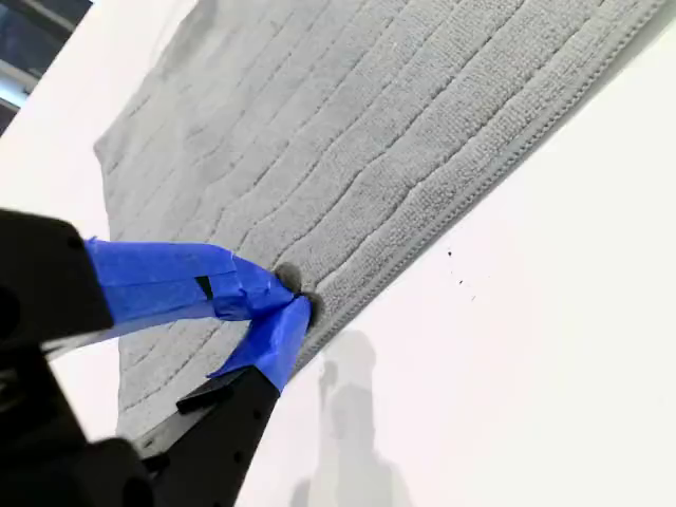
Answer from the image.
What's the distance to the spot at pixel (325, 335) from the camera position? Report lengths in centimetres.

16.5

When you look at this picture and think about how far things are from the camera, which would you say is nearer, the spot at pixel (276, 303) or the spot at pixel (509, 85)?

spot at pixel (276, 303)

Is the spot at pixel (415, 44) farther from the camera than the spot at pixel (488, 138)? Write 1 for yes and 0 for no.

1

Please verify whether the lens is less than 50 cm from the spot at pixel (230, 113). Write 1 for yes and 0 for no.

1

